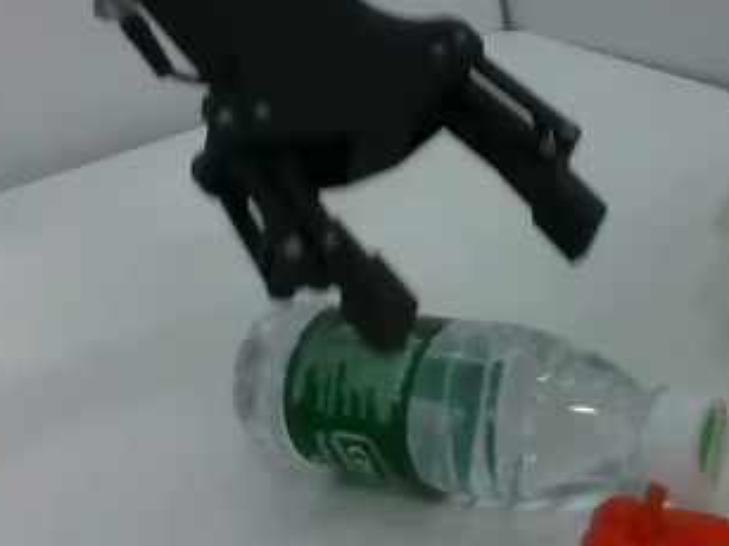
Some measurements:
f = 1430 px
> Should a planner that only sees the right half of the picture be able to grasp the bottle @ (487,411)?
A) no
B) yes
B
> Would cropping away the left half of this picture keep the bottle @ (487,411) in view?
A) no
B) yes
B
